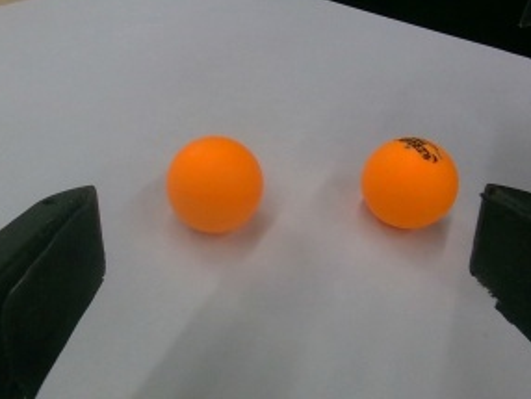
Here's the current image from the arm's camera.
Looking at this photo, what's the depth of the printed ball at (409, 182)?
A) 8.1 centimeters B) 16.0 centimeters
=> B)
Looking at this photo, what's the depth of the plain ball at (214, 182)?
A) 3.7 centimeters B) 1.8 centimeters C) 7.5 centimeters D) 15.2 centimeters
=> D)
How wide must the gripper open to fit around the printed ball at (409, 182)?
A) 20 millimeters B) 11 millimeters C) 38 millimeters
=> C)
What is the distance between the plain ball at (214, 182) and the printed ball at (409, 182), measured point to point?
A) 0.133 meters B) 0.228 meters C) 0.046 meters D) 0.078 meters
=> D)
